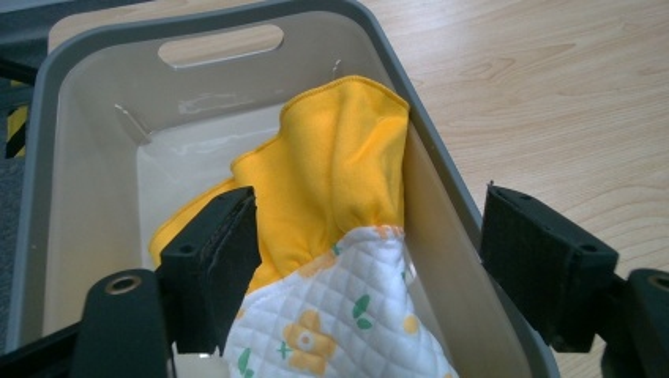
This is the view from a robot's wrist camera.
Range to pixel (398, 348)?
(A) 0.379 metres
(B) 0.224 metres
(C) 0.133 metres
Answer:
(C)
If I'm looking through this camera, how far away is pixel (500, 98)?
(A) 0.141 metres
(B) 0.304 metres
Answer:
(B)
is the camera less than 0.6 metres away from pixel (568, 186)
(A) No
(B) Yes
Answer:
(B)
